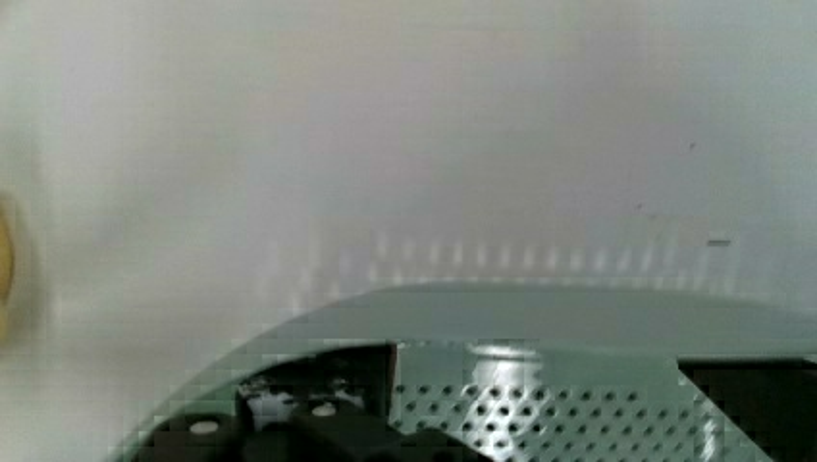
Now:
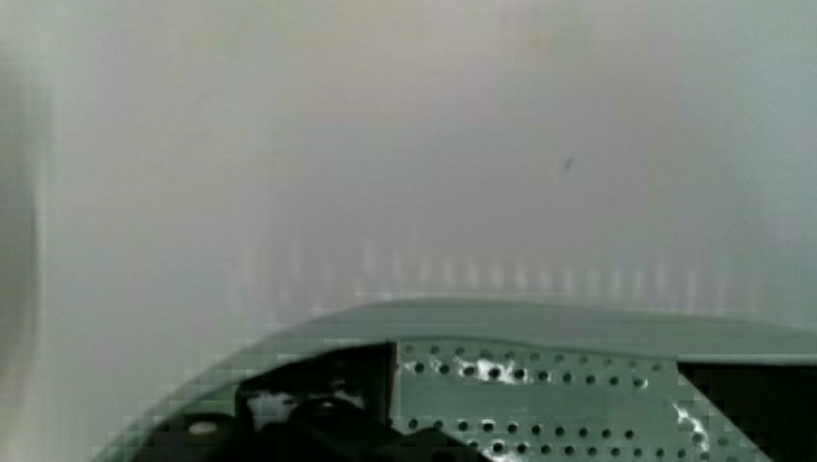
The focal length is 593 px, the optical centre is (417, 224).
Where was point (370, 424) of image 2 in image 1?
on the gripper
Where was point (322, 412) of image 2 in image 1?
on the gripper
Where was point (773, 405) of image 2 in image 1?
on the gripper
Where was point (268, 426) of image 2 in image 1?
on the gripper
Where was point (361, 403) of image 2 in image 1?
on the gripper
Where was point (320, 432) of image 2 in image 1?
on the gripper
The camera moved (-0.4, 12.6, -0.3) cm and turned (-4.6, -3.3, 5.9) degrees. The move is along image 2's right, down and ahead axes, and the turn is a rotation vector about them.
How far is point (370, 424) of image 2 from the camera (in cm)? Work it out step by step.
In image 1: it moves with the camera, so can't triangulate
Depth ~ 9.8 cm
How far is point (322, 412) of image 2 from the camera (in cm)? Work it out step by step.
In image 1: it moves with the camera, so can't triangulate
Depth ~ 10.0 cm
